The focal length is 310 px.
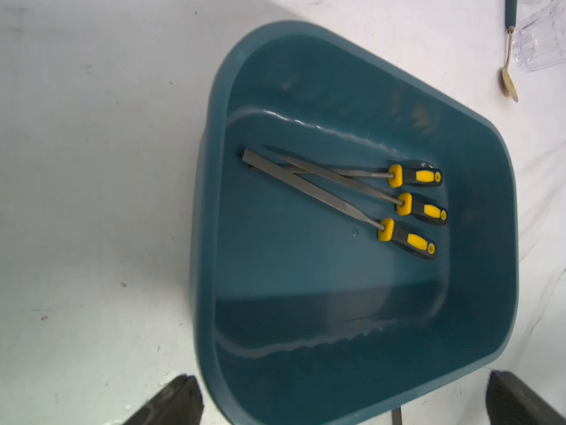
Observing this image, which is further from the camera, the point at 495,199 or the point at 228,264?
the point at 495,199

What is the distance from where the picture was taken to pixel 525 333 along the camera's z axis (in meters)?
0.371

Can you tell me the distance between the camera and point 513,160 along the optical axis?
37.6cm

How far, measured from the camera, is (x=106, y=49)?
0.511 feet

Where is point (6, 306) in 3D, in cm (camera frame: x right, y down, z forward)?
(-10.4, 3.3, 13.7)

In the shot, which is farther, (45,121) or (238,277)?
(238,277)

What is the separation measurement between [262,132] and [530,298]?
0.444 m

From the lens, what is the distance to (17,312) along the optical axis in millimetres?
138

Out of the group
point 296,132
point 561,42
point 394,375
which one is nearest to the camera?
point 394,375

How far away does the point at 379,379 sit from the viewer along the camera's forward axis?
0.166m

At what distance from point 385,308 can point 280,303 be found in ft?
0.314

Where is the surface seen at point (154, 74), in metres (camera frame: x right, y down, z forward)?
(-0.062, -0.064, 0.165)

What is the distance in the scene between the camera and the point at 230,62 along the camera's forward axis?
0.376ft

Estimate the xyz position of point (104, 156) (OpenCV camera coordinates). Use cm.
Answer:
(-7.9, -2.4, 15.3)

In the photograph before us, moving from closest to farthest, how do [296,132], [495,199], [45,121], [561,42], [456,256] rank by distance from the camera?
[45,121] < [296,132] < [495,199] < [456,256] < [561,42]

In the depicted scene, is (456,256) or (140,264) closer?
(140,264)

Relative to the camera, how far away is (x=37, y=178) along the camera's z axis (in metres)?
0.142

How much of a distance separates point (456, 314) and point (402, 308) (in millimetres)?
52

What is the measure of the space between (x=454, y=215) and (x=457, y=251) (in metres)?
0.032

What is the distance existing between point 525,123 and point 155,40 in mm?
485

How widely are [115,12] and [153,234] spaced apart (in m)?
0.099

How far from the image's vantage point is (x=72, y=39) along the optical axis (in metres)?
0.150

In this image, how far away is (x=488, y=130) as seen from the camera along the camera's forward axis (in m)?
0.211
